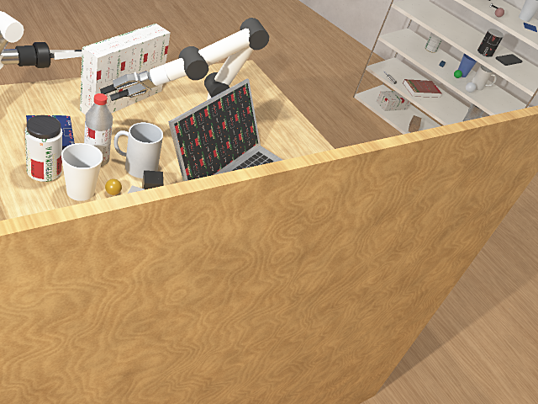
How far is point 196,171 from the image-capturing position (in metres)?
1.497

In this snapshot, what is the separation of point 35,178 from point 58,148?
0.101m

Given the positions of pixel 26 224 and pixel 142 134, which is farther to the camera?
pixel 142 134

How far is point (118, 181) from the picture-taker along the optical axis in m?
1.425

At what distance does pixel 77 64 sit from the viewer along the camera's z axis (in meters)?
2.864

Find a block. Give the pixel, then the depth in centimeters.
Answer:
(152, 179), 144.5 centimeters

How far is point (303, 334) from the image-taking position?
1209mm

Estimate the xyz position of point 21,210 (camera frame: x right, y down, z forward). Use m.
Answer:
(-0.561, 0.020, 1.335)

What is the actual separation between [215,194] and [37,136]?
762mm

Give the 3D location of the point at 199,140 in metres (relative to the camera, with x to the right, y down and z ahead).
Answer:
(-0.175, -0.154, 1.491)

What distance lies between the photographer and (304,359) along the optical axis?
1.319m

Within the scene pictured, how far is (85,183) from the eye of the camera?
4.448 feet

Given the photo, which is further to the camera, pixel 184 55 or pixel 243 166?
pixel 243 166

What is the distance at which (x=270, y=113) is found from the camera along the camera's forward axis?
1867mm

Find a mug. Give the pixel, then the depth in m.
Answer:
[139, 151], 1.448 m

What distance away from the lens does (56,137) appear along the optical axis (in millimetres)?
1347

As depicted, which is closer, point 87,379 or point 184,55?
point 87,379

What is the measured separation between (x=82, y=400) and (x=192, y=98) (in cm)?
111.2

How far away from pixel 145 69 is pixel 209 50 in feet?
0.862
